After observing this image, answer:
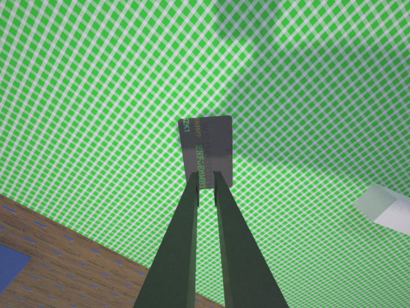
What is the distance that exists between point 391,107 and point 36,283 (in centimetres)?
233.3

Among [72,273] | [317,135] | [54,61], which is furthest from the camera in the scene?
[72,273]

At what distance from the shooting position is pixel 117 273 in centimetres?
148.2

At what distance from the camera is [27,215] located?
1.22m

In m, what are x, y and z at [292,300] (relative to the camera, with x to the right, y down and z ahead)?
(0.152, 0.255, 0.329)

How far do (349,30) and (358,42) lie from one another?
1.4cm

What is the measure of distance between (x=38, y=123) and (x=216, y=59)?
0.605 ft

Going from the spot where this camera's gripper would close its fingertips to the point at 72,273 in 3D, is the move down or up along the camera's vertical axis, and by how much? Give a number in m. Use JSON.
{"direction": "down", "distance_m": 0.910}

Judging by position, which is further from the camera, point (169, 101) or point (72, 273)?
point (72, 273)

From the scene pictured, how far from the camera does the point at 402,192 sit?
229 millimetres

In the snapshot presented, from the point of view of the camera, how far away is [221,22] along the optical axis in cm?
15.2

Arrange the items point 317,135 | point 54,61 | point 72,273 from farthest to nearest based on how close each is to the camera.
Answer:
1. point 72,273
2. point 317,135
3. point 54,61

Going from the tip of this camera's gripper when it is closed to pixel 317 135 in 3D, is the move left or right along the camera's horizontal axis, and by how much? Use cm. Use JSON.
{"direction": "right", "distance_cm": 11.6}

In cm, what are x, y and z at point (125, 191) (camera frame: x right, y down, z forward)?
(-9.5, 4.4, 22.4)

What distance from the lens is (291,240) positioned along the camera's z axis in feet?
0.86

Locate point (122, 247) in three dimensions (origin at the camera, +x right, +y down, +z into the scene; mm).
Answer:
(-116, 131, 266)

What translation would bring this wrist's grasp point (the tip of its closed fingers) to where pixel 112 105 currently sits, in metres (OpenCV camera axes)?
(-0.089, -0.067, 0.034)

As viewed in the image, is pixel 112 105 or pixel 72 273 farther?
pixel 72 273

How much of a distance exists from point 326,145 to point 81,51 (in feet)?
0.82

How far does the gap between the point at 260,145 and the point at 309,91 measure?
67 mm

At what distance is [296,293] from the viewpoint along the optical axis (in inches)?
12.57

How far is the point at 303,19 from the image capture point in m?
0.15

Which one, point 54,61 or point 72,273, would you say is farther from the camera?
point 72,273

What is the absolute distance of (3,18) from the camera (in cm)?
15.0

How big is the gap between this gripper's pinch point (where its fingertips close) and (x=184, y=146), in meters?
0.06

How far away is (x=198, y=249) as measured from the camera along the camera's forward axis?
0.885 feet

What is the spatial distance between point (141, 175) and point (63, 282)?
6.491 ft
